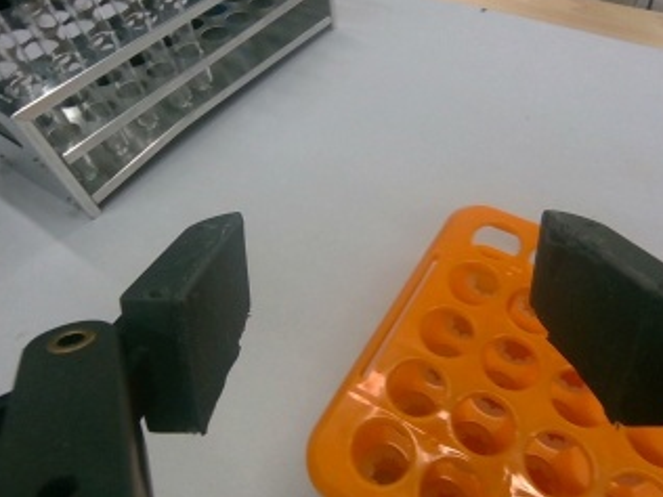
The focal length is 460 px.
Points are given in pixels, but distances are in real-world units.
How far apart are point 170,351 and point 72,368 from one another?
1.3cm

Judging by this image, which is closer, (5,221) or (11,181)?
(5,221)

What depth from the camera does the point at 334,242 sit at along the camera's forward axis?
24.2cm

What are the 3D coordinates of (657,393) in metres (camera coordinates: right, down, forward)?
(0.053, 0.024, 0.071)

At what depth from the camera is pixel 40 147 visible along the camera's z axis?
232 millimetres

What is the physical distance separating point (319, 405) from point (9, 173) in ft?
0.842

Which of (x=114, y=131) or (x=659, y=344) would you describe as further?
(x=114, y=131)

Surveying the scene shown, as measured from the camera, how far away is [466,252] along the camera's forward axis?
0.170 m

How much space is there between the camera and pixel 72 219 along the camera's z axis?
0.272 m

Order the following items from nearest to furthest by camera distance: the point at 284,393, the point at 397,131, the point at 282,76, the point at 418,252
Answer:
the point at 284,393, the point at 418,252, the point at 397,131, the point at 282,76

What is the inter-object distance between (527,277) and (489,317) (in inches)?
0.89

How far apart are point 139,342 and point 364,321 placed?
0.485ft

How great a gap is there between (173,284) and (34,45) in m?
0.243

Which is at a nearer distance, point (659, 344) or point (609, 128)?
point (659, 344)

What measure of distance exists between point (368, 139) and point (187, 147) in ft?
0.383

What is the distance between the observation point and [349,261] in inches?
9.20

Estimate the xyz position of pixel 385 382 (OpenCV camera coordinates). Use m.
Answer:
(0.017, 0.043, 0.145)

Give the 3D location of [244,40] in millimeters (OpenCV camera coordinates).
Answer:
(-60, -144, 319)

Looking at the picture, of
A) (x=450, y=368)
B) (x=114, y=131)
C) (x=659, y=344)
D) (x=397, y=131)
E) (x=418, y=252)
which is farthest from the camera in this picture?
(x=397, y=131)

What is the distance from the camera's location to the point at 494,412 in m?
0.137

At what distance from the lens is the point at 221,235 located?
91 millimetres

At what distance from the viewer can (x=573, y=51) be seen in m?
0.324

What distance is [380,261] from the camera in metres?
0.231
